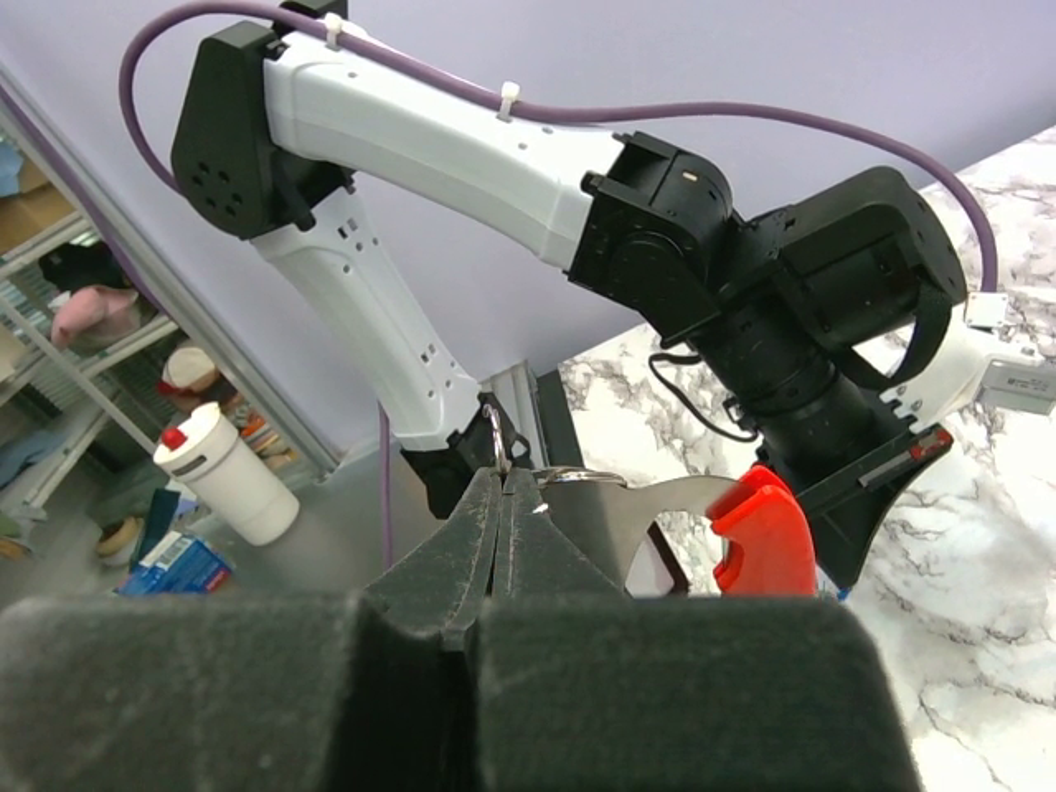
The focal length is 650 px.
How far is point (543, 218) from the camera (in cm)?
32.1
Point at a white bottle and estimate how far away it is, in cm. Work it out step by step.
Pixel: (203, 452)
Opposite edges: (179, 425), (275, 539)
Span in pixels = √((275 − 179)² + (539 − 425)²) = 149 px
Actual span ≈ 17.3 cm
Depth = focal length × actual span ÷ span in pixels = 650 × 17.3 ÷ 149 = 75.5 cm
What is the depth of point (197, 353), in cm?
225.5
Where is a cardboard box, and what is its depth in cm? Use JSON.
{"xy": [30, 213], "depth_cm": 198.9}
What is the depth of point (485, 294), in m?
0.790
